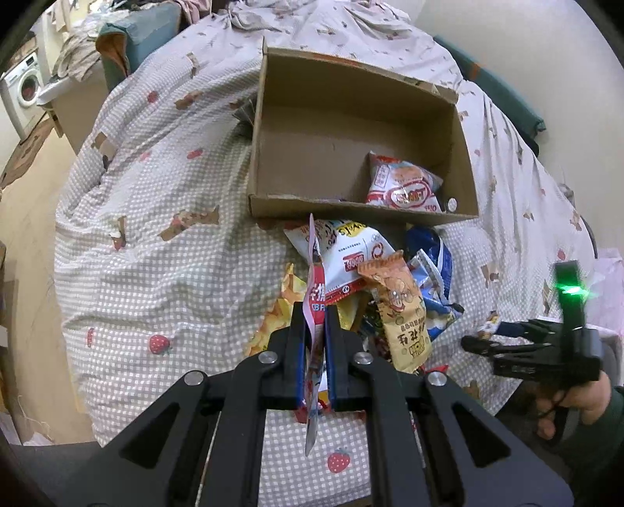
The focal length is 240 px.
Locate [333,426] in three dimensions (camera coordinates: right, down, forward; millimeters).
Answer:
(19, 165, 181)

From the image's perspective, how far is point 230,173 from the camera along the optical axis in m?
0.290

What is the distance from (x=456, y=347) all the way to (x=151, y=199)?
1.395 feet

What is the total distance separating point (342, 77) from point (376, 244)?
215 millimetres

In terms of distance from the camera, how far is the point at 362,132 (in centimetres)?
33.2

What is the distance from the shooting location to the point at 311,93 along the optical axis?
10.87 inches

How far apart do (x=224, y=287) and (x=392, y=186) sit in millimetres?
229

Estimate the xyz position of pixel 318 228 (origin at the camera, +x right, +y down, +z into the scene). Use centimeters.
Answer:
(0.5, -2.2, 23.8)

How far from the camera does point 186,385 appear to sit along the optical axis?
0.197ft

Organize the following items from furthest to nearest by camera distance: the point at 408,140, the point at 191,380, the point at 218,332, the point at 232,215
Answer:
the point at 408,140
the point at 232,215
the point at 218,332
the point at 191,380

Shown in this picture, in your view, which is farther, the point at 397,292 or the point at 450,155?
the point at 450,155

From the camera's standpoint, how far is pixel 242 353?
0.655 feet

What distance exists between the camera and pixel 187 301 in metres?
0.206

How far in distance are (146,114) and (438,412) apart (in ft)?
1.546

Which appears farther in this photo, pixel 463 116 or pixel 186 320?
pixel 463 116

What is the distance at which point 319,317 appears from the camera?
0.106m

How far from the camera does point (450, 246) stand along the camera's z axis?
12.23 inches

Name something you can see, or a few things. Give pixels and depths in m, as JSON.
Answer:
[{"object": "cardboard box", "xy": [273, 117], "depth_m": 0.302}, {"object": "quilt", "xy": [164, 250], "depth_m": 0.218}, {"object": "flat pouch", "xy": [315, 296], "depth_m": 0.113}]
